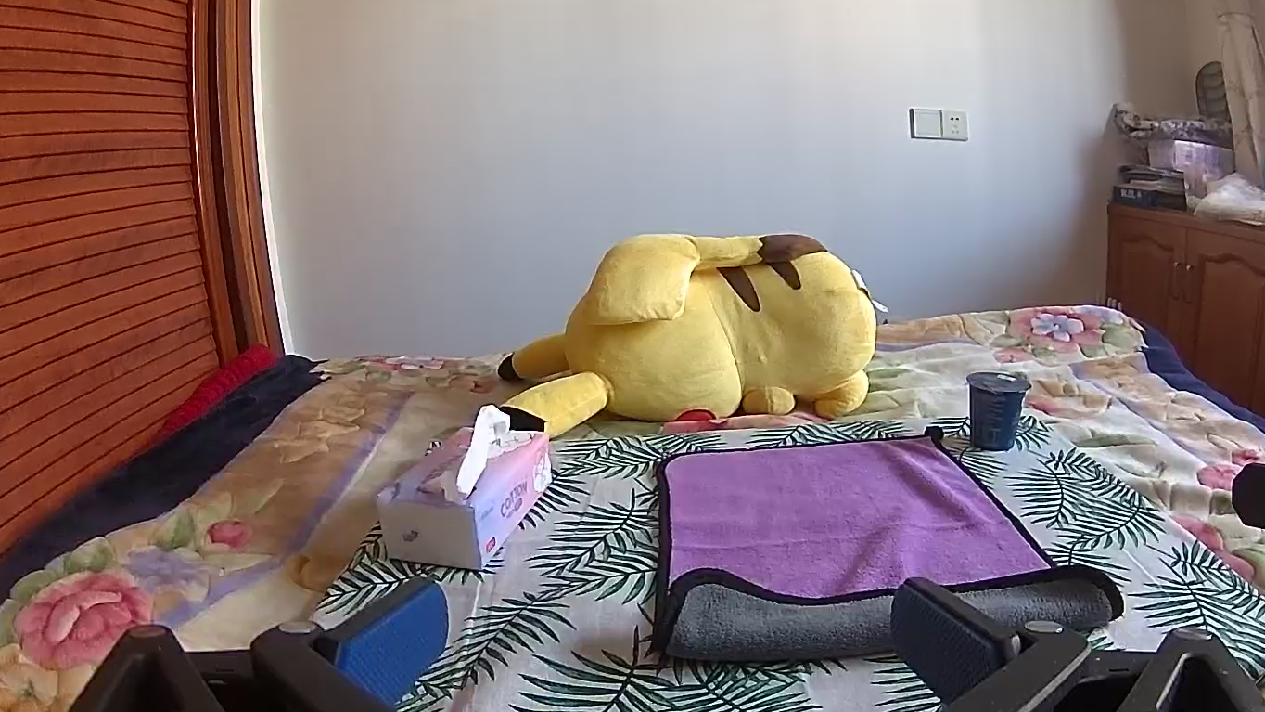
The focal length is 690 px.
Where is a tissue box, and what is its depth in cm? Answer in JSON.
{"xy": [428, 528], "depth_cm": 48.0}
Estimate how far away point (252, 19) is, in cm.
145.9
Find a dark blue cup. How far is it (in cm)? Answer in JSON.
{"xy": [994, 394], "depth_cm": 62.4}
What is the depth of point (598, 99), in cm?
164.1
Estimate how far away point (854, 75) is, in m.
1.620
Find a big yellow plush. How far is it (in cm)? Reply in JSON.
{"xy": [680, 323], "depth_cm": 78.8}
